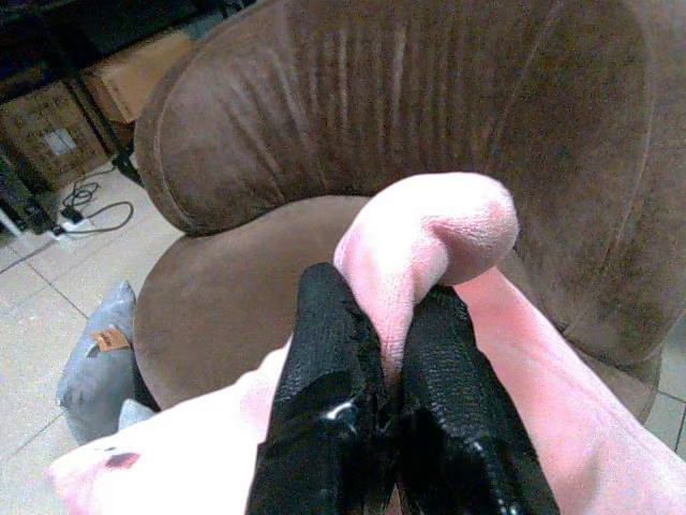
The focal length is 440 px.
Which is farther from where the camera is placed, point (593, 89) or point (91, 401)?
point (91, 401)

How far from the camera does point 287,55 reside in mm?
762

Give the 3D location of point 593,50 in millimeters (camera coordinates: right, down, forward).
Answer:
(285, -229, 490)

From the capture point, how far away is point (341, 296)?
0.245 feet

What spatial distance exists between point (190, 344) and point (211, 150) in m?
0.35

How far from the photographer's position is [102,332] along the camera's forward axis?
0.71m

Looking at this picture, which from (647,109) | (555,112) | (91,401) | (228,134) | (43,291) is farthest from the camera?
(43,291)

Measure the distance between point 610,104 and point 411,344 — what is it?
0.50 metres

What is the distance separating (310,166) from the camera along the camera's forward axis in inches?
32.91

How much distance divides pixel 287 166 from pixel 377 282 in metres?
0.79

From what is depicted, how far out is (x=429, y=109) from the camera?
688mm

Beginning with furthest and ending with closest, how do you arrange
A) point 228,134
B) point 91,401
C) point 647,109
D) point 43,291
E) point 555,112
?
1. point 43,291
2. point 228,134
3. point 91,401
4. point 555,112
5. point 647,109

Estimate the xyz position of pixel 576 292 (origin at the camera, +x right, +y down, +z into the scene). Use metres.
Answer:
(0.263, 0.044, 0.486)

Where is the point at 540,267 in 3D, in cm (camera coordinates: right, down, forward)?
(25.4, 1.9, 55.5)

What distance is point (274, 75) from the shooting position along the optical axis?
0.77 meters

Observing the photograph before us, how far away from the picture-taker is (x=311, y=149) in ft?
2.68

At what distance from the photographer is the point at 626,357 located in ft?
1.59

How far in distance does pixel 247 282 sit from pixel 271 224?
174mm

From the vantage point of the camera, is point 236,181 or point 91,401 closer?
point 91,401

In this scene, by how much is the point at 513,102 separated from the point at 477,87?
2.55 inches

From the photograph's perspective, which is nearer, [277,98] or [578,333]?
[578,333]

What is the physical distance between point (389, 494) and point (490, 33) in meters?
0.67

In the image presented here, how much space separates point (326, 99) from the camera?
2.514ft
